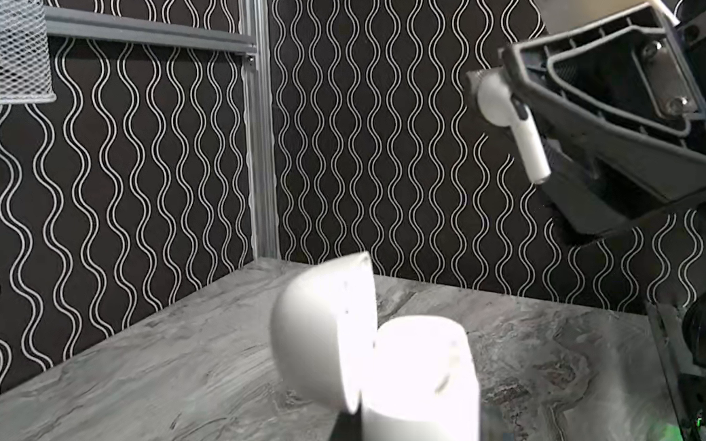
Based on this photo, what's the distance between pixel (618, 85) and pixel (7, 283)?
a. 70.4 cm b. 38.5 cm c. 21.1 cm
a.
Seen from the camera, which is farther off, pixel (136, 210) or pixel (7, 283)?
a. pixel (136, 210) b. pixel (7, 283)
a.
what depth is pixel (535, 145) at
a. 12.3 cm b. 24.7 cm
a.
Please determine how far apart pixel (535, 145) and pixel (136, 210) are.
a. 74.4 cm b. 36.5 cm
a.
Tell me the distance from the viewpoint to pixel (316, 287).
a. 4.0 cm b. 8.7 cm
b.
